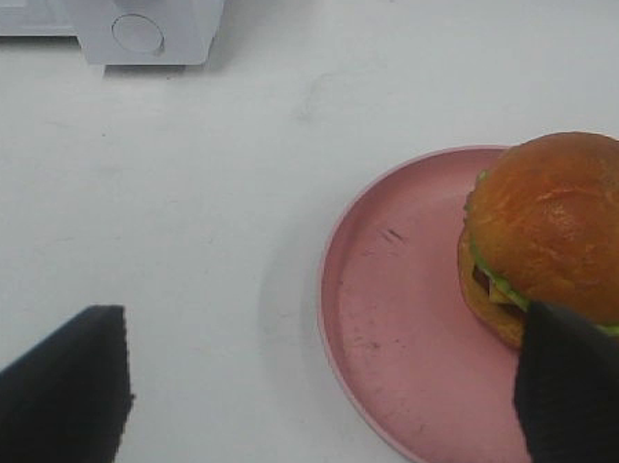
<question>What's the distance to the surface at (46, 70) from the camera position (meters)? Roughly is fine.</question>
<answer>0.55 meters</answer>
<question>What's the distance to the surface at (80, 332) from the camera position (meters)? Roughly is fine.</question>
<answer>0.10 meters</answer>
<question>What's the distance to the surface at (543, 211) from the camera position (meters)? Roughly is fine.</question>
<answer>0.31 meters</answer>
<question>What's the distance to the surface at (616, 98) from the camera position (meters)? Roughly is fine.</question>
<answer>0.49 meters</answer>
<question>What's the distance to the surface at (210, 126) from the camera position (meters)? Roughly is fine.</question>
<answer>0.50 meters</answer>
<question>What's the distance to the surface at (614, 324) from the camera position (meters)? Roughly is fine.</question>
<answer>0.32 meters</answer>
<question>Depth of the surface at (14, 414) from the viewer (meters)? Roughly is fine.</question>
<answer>0.08 meters</answer>
